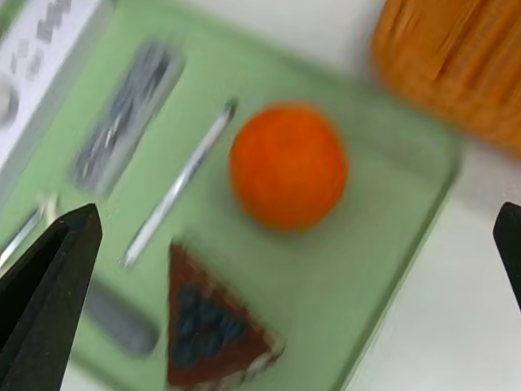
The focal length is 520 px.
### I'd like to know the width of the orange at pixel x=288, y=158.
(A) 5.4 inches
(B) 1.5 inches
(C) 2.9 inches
(C) 2.9 inches

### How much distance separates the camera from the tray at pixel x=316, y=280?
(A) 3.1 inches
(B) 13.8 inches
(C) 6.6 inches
(B) 13.8 inches

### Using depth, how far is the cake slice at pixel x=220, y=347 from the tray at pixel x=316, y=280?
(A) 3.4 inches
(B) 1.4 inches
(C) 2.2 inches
(A) 3.4 inches

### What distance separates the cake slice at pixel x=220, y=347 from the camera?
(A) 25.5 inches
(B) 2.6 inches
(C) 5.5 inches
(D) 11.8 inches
(D) 11.8 inches

